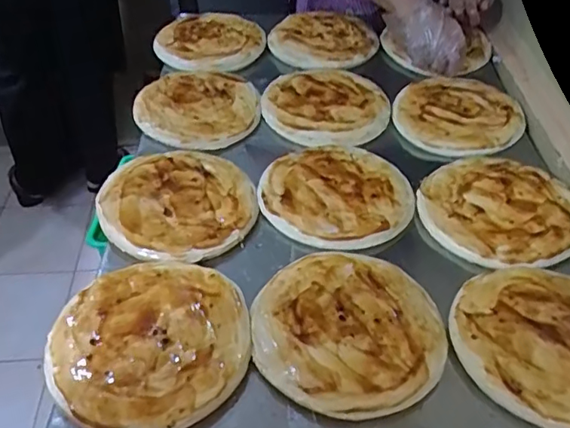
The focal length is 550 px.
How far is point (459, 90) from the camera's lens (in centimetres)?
91.0

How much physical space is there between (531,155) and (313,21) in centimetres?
48.3

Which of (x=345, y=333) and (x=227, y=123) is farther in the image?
(x=227, y=123)

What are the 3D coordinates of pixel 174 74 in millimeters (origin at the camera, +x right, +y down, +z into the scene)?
(-183, -231, 907)

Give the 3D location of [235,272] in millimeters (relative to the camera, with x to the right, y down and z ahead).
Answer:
(-60, 71, 662)

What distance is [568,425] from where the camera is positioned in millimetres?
498

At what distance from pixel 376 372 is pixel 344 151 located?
358mm

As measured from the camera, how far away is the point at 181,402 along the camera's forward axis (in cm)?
50.8

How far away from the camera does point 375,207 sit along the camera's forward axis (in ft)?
2.335

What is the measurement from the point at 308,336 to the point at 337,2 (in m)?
0.832

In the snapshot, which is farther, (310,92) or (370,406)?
(310,92)

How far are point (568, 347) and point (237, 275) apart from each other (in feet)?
1.198

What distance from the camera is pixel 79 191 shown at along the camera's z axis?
6.354 ft

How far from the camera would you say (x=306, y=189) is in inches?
28.56

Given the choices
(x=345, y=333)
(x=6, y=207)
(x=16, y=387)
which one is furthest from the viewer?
(x=6, y=207)

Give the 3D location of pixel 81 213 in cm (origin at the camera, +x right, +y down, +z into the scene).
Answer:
(-68.8, -0.1, 185.7)

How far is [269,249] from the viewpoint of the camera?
68.0 cm

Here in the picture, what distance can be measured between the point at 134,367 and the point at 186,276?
123mm

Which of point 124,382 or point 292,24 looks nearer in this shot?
point 124,382

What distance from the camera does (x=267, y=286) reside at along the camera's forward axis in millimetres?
613

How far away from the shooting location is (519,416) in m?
0.510

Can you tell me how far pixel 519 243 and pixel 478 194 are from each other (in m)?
0.091

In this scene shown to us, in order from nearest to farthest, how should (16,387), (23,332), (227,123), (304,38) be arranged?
1. (227,123)
2. (304,38)
3. (16,387)
4. (23,332)
